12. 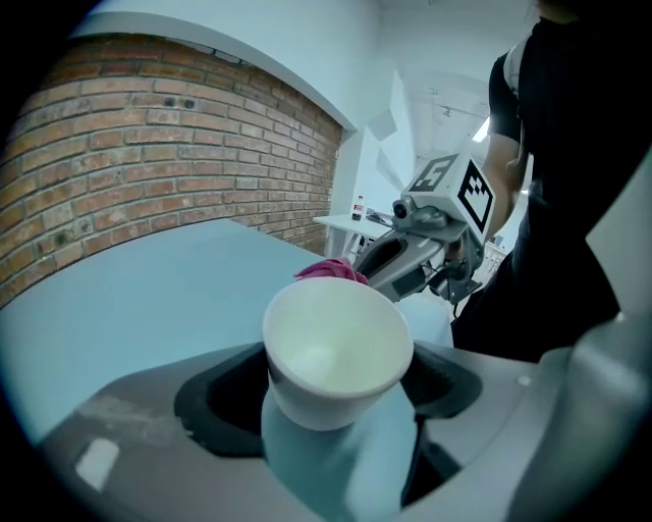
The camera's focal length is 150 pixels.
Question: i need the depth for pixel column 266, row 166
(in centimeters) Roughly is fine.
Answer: 63 cm

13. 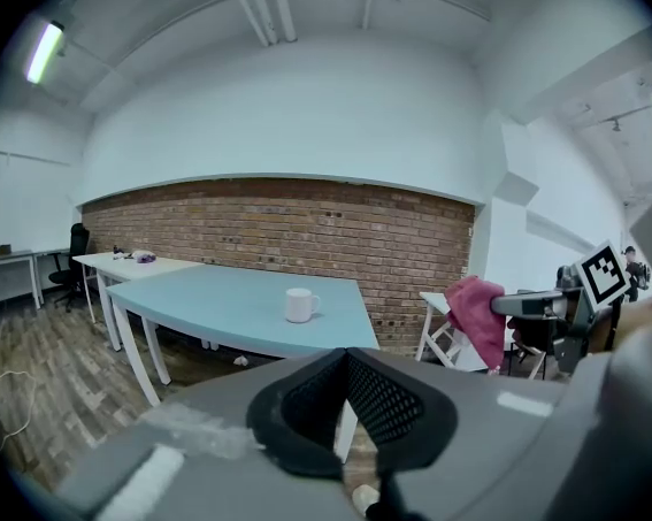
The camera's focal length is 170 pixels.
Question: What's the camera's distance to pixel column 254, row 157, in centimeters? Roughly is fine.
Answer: 100 cm

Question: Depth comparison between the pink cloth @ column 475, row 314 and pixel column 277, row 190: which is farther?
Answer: pixel column 277, row 190

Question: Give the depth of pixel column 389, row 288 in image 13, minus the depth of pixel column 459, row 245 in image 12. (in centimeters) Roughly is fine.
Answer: 105 cm

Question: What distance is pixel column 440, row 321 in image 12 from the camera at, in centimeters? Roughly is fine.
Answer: 21 cm

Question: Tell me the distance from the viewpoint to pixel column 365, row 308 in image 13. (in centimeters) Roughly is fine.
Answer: 66 cm

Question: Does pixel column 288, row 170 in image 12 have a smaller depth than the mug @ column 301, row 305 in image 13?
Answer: no

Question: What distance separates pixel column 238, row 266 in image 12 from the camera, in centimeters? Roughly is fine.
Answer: 27 cm

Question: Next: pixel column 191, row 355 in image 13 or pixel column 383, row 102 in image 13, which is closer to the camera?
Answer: pixel column 383, row 102 in image 13

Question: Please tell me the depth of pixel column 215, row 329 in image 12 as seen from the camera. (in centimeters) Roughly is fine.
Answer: 15 cm

